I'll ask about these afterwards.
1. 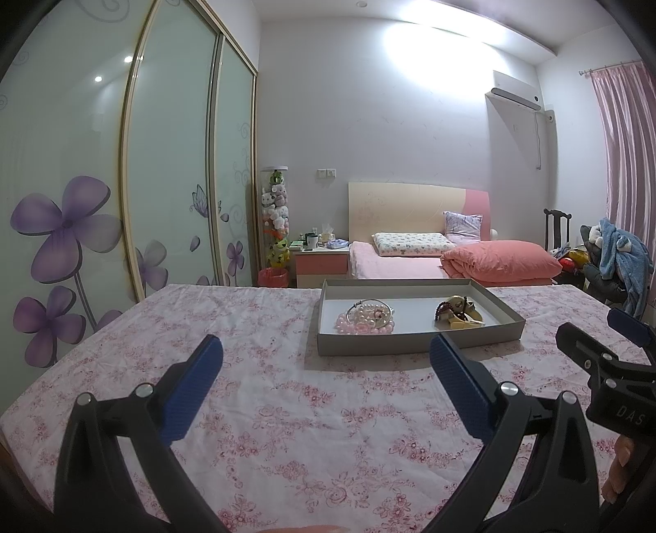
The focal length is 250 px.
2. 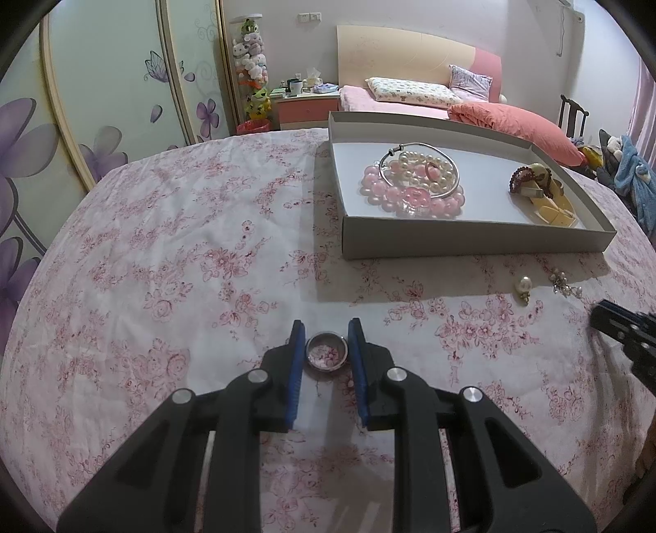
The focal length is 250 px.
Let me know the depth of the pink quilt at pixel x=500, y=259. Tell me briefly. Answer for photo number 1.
Somewhere near 114.9 cm.

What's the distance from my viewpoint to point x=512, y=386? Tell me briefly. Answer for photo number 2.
10.1 cm, roughly.

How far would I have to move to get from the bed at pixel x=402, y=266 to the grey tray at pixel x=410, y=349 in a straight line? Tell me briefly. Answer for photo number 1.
About 142.1 cm apart.

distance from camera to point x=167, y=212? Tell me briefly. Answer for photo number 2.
Approximately 20.4 cm.

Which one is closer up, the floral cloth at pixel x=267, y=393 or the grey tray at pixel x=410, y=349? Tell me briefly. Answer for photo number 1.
That's the floral cloth.

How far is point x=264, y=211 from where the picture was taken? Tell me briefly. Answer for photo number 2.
About 19.4 cm.

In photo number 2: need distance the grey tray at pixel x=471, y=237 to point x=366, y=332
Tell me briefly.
Roughly 9.0 cm in a straight line.

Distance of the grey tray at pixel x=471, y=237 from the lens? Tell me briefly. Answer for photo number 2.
It's roughly 14.2 cm from the lens.

